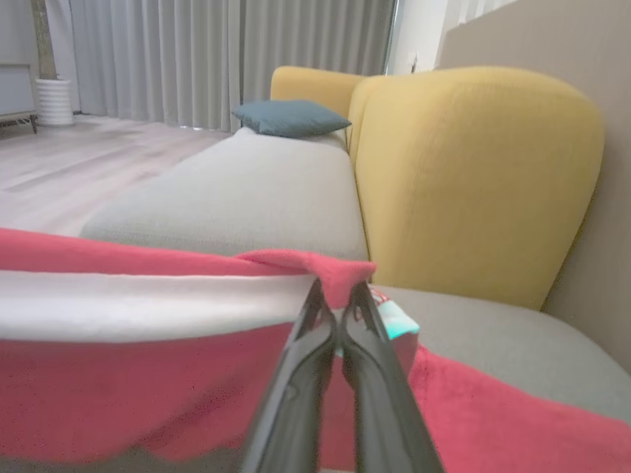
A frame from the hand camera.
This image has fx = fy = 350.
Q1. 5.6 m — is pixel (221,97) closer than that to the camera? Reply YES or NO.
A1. YES

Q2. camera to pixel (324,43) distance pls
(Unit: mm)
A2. about 3496 mm

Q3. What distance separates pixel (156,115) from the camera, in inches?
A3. about 149.7 in

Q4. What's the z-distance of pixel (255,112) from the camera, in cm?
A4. about 181.1 cm

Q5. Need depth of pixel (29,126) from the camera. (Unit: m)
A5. about 3.000 m

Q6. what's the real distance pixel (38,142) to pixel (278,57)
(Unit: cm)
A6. about 216.4 cm

